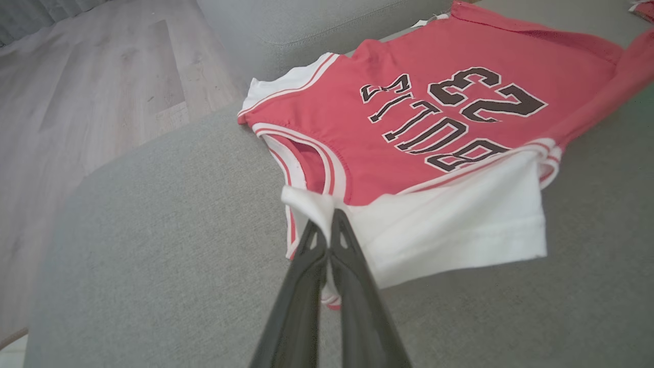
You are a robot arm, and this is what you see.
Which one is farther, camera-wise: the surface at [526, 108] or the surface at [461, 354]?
the surface at [526, 108]

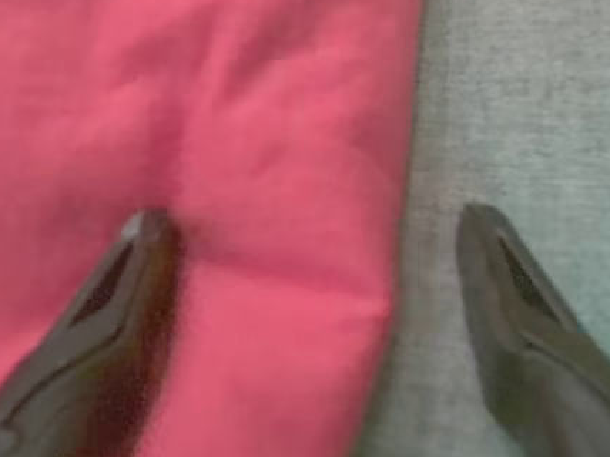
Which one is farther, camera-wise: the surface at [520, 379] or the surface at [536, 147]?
the surface at [536, 147]

